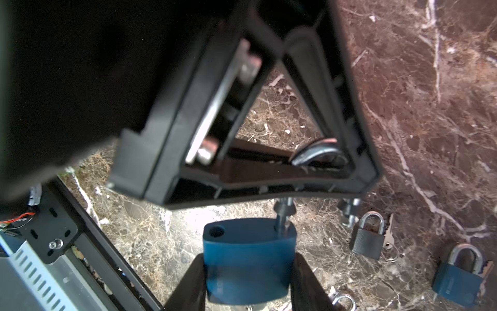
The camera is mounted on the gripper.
**What lateral offset do the fingertips have to make up to be aligned with the key seen at (389,241)?**
17.6 cm to the right.

**Q: how far are the fingertips from the silver shackle seen at (371,213)?**
19.0 cm.

**Give the two-axis move, ignoring depth, that centers the gripper on the blue padlock seen at (249,253).**
0.2 cm to the right, then 1.9 cm up.

**How far forward, along the gripper's axis, is the key seen at (389,241) from the tips of the jaws?**
8.4 cm.

**Depth reading at the blue padlock seen at (249,253)?**
7.7 cm.

